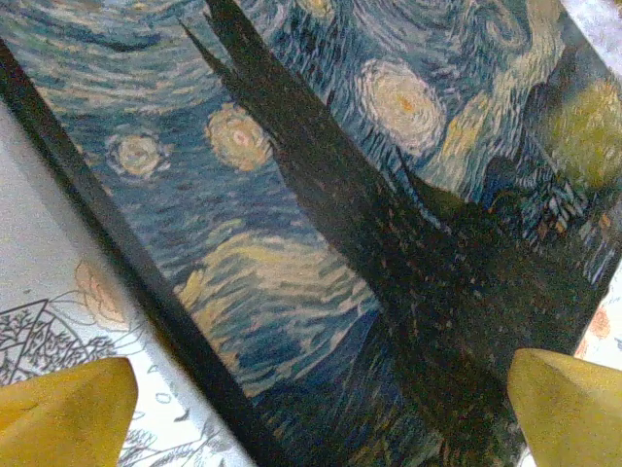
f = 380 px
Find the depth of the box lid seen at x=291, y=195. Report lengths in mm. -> Roughly 84 mm
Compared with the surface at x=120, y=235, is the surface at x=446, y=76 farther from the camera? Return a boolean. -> True
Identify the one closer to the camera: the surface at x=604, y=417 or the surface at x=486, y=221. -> The surface at x=604, y=417
